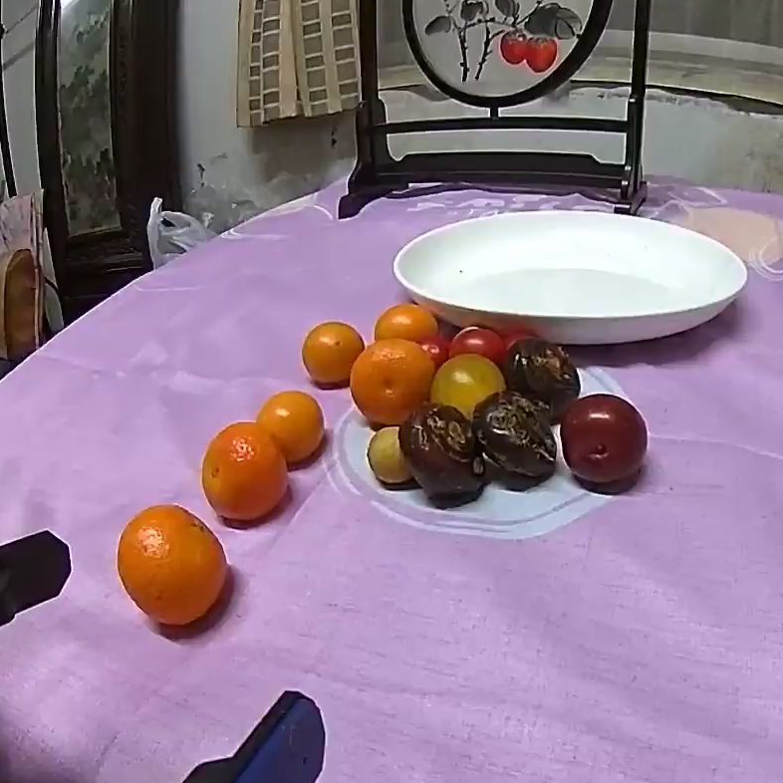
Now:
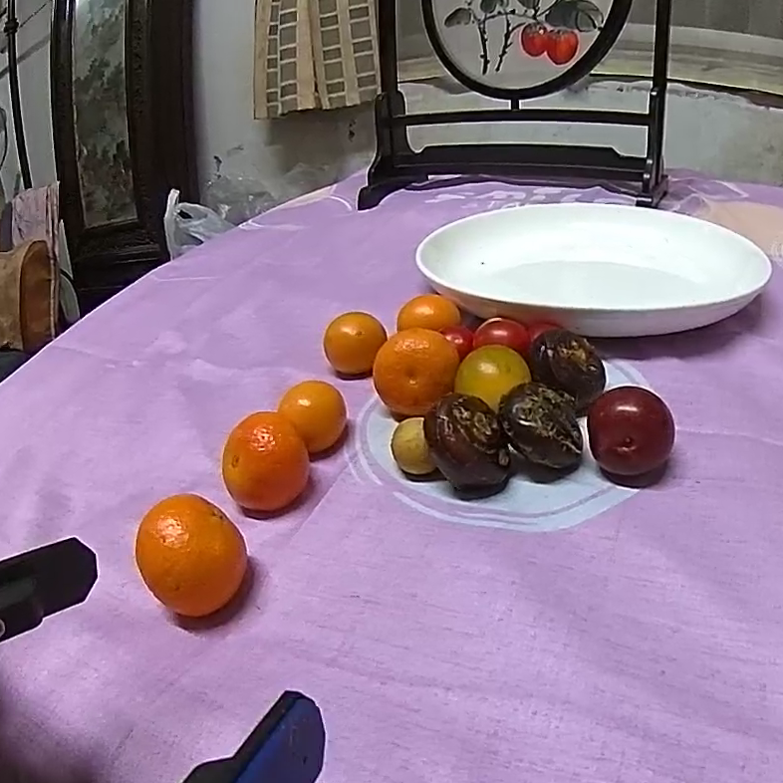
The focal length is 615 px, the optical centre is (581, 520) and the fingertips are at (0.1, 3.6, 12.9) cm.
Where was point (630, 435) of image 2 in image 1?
[603, 442]
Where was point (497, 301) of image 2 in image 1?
[473, 310]
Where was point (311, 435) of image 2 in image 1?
[289, 445]
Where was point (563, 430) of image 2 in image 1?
[536, 439]
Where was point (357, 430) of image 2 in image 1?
[334, 440]
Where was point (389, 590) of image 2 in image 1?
[366, 598]
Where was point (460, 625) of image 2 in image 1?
[436, 632]
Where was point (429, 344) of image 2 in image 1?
[405, 353]
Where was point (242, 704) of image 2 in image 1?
[226, 710]
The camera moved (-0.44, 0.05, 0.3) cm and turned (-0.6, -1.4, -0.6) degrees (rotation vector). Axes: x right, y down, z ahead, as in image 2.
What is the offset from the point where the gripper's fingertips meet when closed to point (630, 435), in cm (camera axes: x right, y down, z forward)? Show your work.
Match in image 1: (603, 442)
Lens distortion: small
Without the rotation = (603, 442) rotated by (0.6, 1.4, 0.6) degrees = (619, 436)
Shift in x = 619 − 630 = -11 px
Pixels from centre = 619 − 581 = 38 px
Depth = (focal length × move right − pixels from centre × move ahead) ÷ shift = (615 × (-0.44) − 38 × 0.3) ÷ (-11) = (-270.6 − 11.4) ÷ (-11) = -282 ÷ (-11) = 25.6 cm
Right of the camera = (x − centre x) × depth ÷ focal length = (630 − 581) × 25.6 ÷ 615 = 2.0 cm
Down from the camera = (y − centre y) × depth ÷ focal length = (435 − 520) × 25.6 ÷ 615 = -3.5 cm
From the fingertips = (right, down, depth) − fingertips = (2.0, -3.5, 25.6) − (0.1, 3.6, 12.9) = (1.9, -7.1, 12.7) cm
Between the fingers? no
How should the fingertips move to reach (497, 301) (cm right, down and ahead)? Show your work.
Match in image 1: (473, 310)
Lens distortion: small
Without the rotation = (473, 310) rotated by (0.6, 1.4, 0.6) degrees = (490, 303)
Shift in x = 490 − 497 = -7 px, too small to triangulate
Depth by eye ≈ 32.8 cm
Right of the camera ≈ -4.7 cm
Down from the camera ≈ -12.3 cm
From the fingertips = (right, down, depth) − fingertips = (-4.7, -12.3, 32.8) − (0.1, 3.6, 12.9) = (-4.8, -15.9, 19.9) cm
Between the fingers? no
